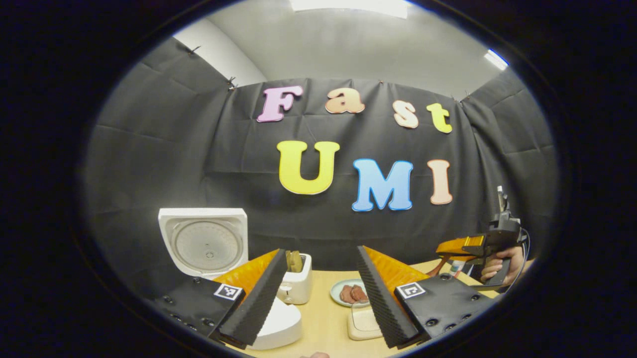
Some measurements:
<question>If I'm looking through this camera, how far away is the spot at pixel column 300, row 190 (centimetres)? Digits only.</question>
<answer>87.4</answer>
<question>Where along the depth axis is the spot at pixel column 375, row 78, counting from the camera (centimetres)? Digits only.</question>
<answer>196.1</answer>
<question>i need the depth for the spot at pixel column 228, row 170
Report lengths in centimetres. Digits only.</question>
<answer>91.4</answer>
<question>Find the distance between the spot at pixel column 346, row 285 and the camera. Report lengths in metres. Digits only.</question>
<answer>0.568</answer>
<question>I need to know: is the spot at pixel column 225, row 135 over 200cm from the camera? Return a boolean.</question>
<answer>False</answer>
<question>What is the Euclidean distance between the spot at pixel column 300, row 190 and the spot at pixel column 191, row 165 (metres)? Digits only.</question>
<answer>0.743</answer>
